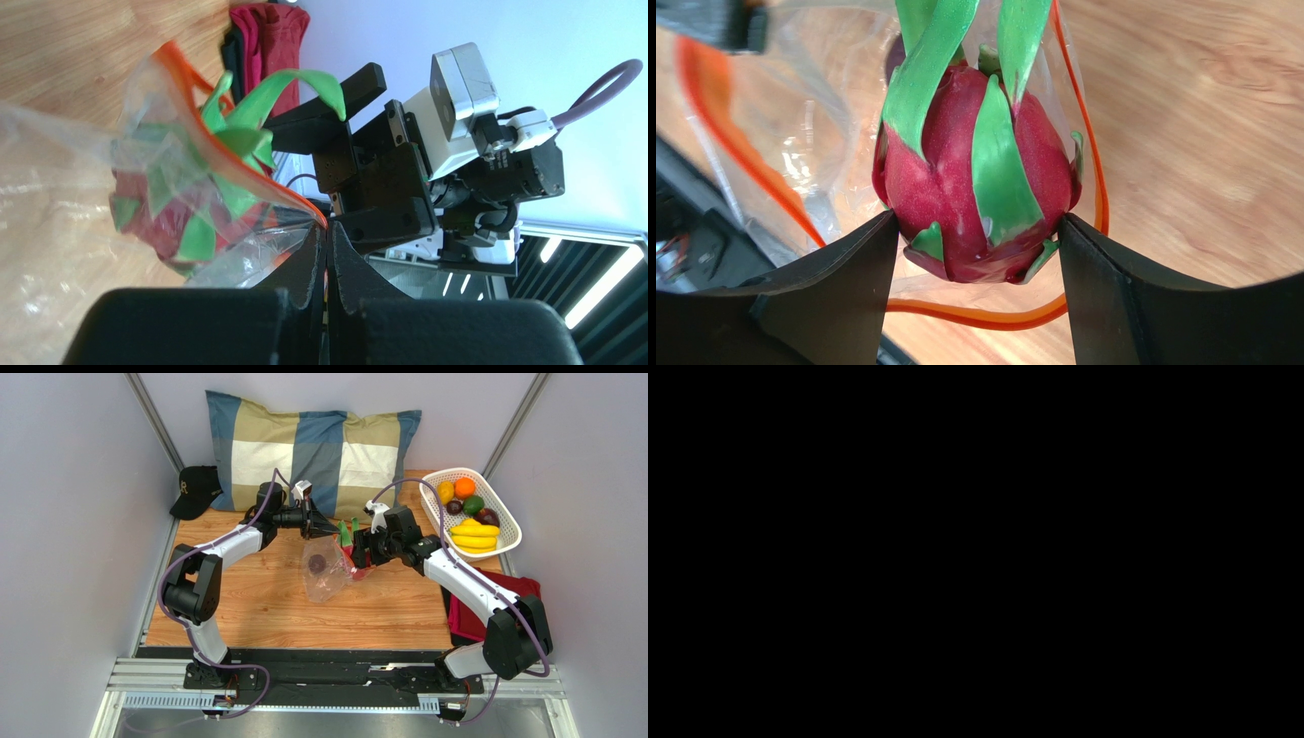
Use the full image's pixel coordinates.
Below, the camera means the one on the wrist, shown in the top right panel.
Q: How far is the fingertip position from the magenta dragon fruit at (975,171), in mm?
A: 41 mm
